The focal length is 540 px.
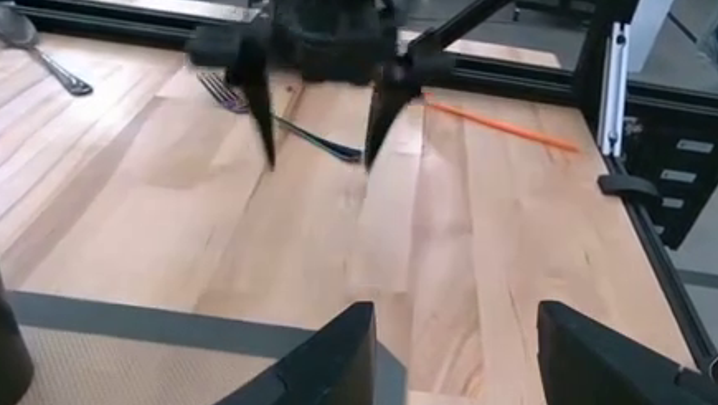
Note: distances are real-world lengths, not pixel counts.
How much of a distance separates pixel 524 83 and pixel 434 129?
178mm

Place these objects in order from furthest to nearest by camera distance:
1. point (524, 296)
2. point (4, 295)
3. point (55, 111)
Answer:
point (55, 111)
point (524, 296)
point (4, 295)

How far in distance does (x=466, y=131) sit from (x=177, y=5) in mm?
485

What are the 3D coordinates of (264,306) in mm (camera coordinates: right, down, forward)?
(-62, 70, 361)

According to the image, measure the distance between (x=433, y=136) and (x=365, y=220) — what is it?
17.4cm

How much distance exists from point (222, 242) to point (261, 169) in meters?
0.105

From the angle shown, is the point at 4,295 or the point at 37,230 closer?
the point at 4,295

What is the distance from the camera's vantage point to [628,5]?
60.2 cm

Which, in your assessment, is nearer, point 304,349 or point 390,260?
point 304,349

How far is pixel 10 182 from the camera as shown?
0.450 meters

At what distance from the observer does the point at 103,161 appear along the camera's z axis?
1.592 feet

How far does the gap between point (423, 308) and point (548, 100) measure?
43.1 centimetres

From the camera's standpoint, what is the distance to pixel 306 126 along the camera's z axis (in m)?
0.570

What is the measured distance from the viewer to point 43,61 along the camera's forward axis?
24.84 inches

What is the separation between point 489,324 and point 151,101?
41.9 centimetres

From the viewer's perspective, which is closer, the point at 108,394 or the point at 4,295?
the point at 4,295

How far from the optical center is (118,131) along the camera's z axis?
52.6cm

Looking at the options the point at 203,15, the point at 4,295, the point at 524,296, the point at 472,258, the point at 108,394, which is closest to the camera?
the point at 4,295

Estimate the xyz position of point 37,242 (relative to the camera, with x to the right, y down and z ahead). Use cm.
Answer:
(-22.4, 2.9, 39.5)

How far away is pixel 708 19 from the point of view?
346.8 centimetres

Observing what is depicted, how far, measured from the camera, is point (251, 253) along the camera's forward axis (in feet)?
1.318

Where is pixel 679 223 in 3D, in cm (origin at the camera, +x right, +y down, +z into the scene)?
(46.6, 3.0, 73.3)

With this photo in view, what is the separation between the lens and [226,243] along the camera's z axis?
410mm
